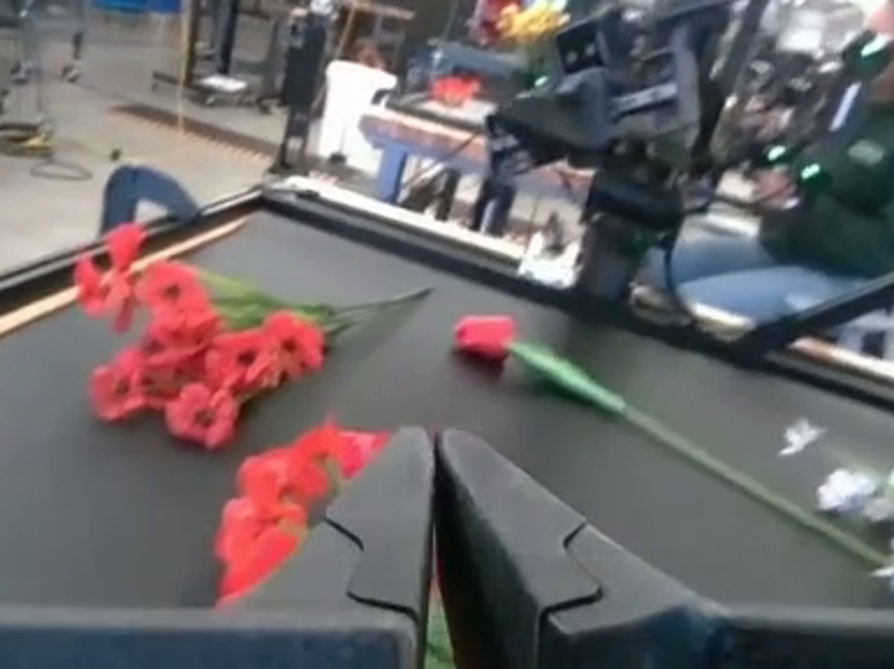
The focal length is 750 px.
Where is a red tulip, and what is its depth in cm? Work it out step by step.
Position in the image: (485, 329)
Endpoints: (455, 339), (513, 339)
Apparent size = 513 - 455 = 58 px
True size ~ 4.3 cm
Distance from the camera = focal length * true size / apparent size = 750 * 4.3 / 58 = 55.6 cm
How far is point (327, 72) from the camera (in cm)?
439.6
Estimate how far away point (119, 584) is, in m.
0.294
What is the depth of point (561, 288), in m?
0.723
